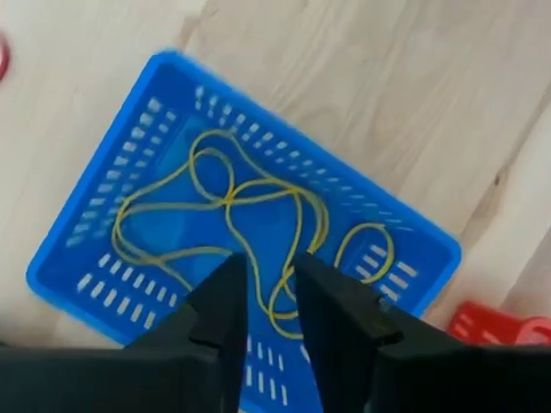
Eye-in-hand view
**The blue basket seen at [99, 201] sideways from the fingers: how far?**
left by 2.8 in

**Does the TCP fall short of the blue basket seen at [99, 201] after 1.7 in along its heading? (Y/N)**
Y

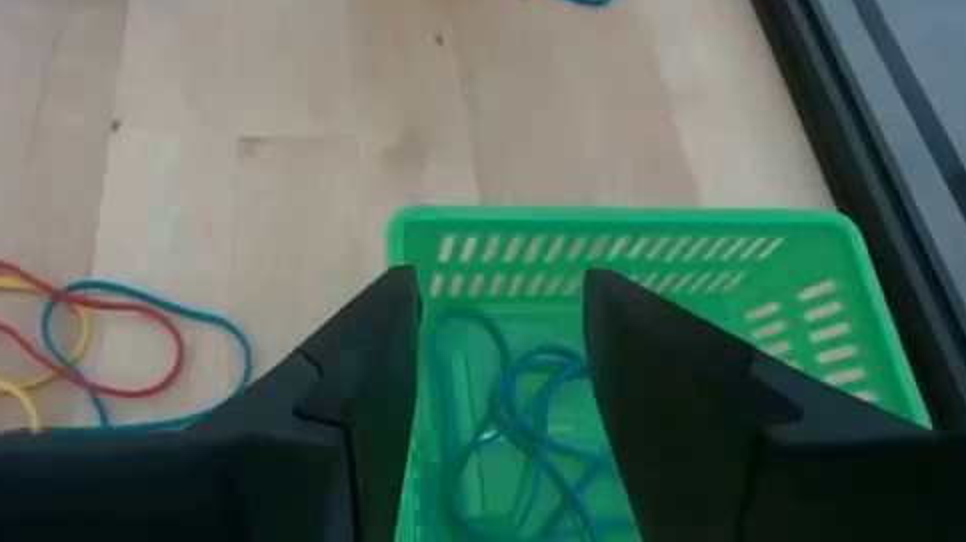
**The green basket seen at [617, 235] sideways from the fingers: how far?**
right by 1.8 in

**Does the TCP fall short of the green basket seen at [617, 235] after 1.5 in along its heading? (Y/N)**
Y

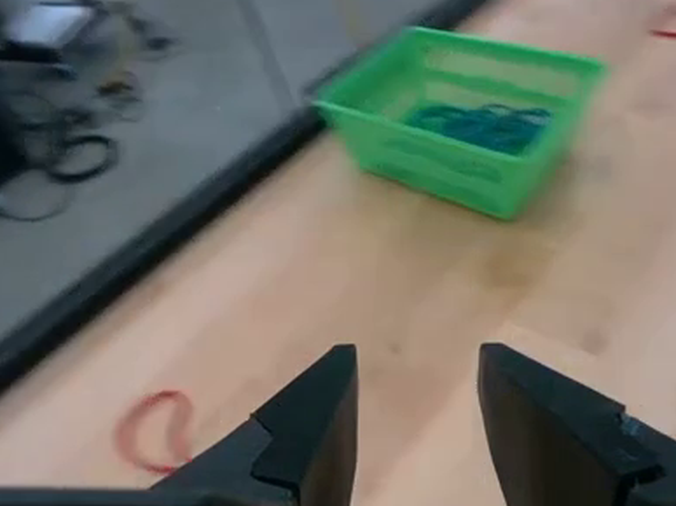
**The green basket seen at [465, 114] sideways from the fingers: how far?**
right by 2.4 in

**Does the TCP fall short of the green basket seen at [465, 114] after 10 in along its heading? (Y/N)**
Y

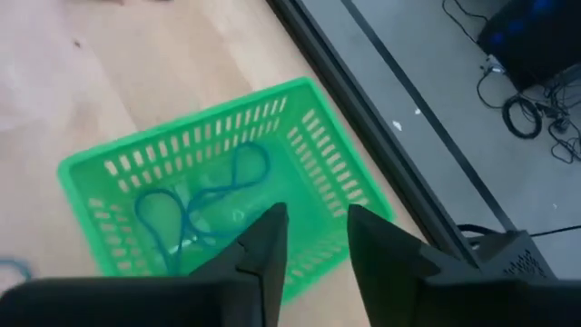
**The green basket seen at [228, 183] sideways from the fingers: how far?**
left by 2.3 in

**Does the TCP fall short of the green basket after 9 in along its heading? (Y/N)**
N

